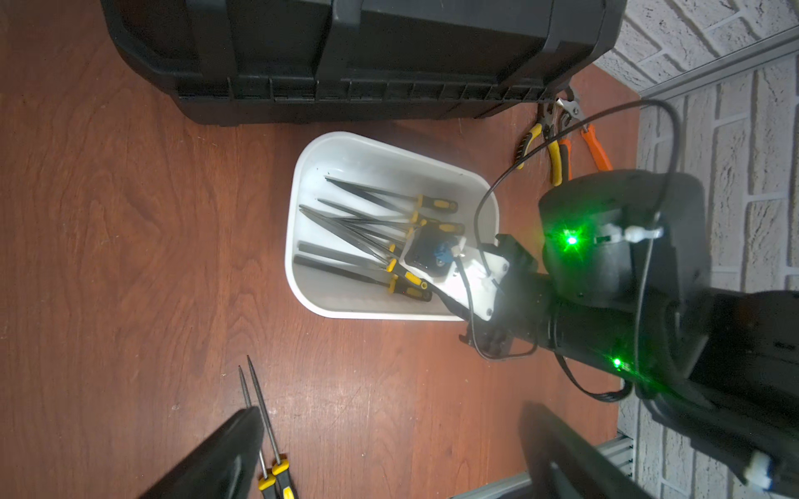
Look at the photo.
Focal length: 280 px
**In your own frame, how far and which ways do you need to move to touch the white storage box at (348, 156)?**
Left by 4.9 cm, up by 4.1 cm and forward by 25.5 cm.

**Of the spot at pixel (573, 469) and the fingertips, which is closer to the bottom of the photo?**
The spot at pixel (573, 469).

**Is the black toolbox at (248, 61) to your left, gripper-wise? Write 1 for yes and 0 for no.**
1

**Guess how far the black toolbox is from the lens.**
18.2 cm.

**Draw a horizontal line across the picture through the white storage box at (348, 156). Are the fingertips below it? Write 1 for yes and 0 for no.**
1.

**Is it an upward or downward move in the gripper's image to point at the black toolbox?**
Up.

